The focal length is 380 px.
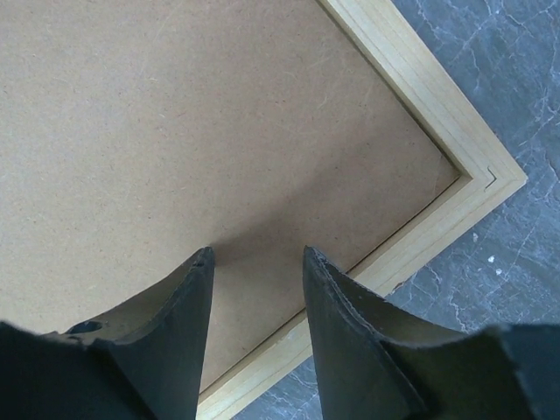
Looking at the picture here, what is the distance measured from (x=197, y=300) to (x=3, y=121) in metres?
0.10

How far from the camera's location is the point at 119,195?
0.478 ft

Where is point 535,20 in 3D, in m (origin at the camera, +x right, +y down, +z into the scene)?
(0.094, -0.070, 0.143)

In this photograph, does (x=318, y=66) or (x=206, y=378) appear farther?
(x=206, y=378)

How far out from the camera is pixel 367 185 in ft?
0.50

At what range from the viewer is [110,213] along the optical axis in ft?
0.48

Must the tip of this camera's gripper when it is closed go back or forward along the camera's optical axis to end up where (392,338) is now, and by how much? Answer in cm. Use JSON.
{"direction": "back", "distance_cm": 8.4}

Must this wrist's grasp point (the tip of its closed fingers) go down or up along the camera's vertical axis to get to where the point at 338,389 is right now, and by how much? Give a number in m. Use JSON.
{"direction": "down", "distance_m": 0.022}

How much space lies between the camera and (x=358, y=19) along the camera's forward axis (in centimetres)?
13.3

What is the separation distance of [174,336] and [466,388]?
6.1 centimetres

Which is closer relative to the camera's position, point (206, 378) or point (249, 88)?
point (249, 88)

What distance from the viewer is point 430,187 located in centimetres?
15.6

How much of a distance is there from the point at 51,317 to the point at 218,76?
124 mm

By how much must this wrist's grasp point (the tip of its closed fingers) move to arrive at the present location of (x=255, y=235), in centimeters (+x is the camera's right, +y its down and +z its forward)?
(-0.1, -0.7, 0.6)

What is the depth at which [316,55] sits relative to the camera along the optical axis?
13.7cm

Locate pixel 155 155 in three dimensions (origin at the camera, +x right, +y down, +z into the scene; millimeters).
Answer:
(-48, -21, 142)

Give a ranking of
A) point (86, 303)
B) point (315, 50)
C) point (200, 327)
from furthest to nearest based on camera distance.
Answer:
point (86, 303), point (315, 50), point (200, 327)

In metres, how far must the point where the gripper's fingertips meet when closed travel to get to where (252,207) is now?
0.02

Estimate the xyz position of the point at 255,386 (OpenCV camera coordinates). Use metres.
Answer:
(-0.011, 0.080, 0.170)

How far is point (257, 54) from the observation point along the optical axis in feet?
0.45

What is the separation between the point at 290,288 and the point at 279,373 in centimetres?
4.0

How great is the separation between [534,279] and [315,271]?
0.378ft

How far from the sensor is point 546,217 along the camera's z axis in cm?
16.4

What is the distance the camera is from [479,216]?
15.7 cm

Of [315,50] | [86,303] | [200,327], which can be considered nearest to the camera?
[200,327]

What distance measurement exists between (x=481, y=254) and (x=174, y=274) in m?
0.13
